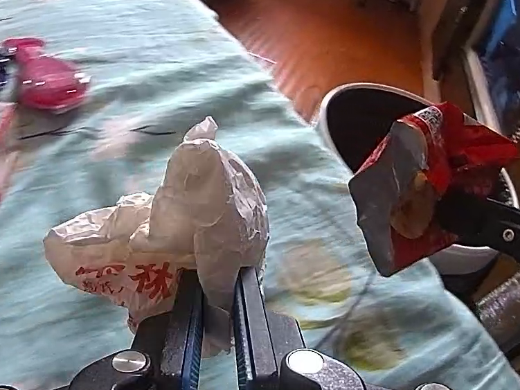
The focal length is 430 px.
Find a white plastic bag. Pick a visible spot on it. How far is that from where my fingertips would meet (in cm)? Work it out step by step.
Where the fingertips would meet: at (211, 284), depth ≈ 13.1 cm
White plastic bag: at (127, 253), depth ≈ 11.3 cm
Forward = object depth - fingertip depth = 11.3 - 13.1 = -1.8 cm
Right of the fingertips ≈ -2.3 cm
Down from the fingertips ≈ -1.3 cm
Distance = √(forward² + right² + down²) = √((-1.8)² + (-2.3)² + (-1.3)²) = 3.2 cm
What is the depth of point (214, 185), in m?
0.10
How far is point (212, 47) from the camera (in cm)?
33.2
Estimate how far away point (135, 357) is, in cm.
7.9
